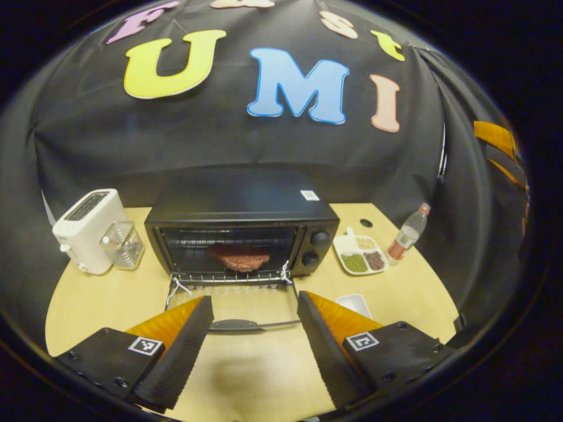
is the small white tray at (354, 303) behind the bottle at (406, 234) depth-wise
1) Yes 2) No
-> 2)
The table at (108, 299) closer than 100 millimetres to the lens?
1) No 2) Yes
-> 1)
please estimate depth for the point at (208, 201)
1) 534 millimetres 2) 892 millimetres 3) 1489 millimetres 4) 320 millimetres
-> 4)
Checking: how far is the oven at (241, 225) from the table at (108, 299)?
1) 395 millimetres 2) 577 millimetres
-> 1)
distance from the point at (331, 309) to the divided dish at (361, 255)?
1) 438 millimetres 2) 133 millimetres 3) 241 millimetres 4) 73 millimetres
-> 1)
